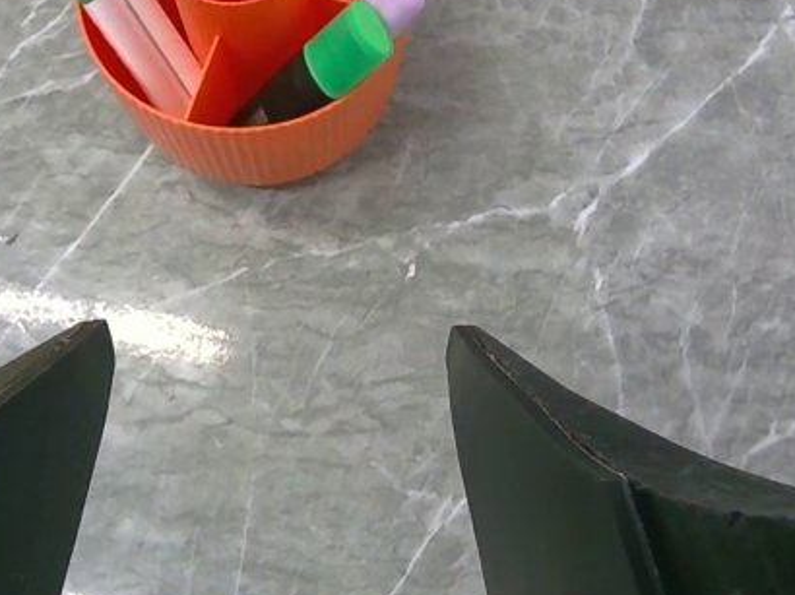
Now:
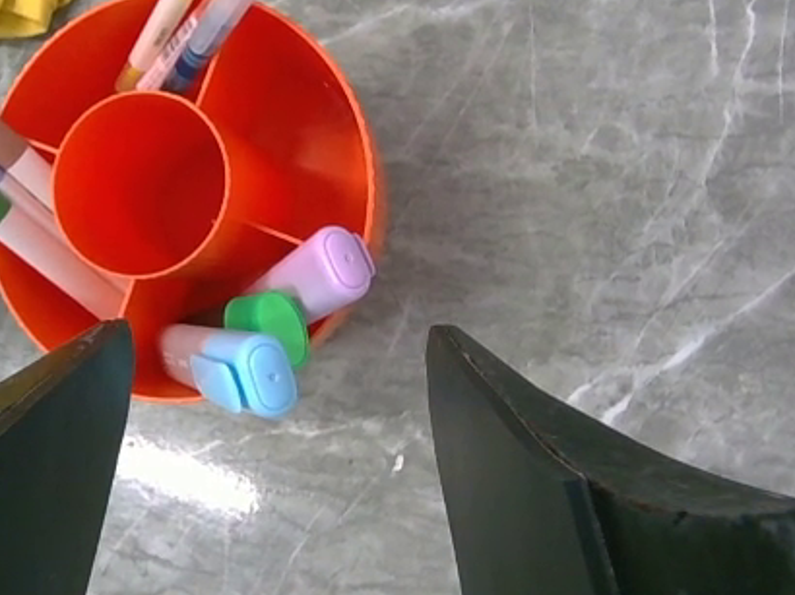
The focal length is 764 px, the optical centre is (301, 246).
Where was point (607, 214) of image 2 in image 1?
[563, 67]
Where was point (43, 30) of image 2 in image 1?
out of view
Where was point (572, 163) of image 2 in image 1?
[532, 33]
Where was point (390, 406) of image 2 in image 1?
[400, 224]
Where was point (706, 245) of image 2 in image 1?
[640, 85]
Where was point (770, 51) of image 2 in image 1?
out of view
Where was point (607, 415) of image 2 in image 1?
[582, 216]
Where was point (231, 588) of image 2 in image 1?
[259, 399]
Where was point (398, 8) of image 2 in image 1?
out of view
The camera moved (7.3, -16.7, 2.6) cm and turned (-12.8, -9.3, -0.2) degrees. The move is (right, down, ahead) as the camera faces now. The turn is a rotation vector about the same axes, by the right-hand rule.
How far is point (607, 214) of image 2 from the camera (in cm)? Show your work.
Match in image 1: (563, 67)
Lens distortion: small
Without the rotation = (563, 67) rotated by (12.8, 9.3, 0.2) degrees = (744, -148)
Shift in y = -148 - 214 = -362 px
Pixels from centre = -148 - 246 = -394 px
Depth = (focal length * move down - pixels from centre * move ahead) / shift = (764 * (-16.7) - (-394) * 2.6) / (-362) = (-12758.8 - (-1024.4)) / (-362) = -11734.4 / (-362) = 32.4 cm
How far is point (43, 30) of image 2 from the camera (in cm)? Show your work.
Match in image 1: out of view, so can't triangulate
Depth by eye: about 38.9 cm
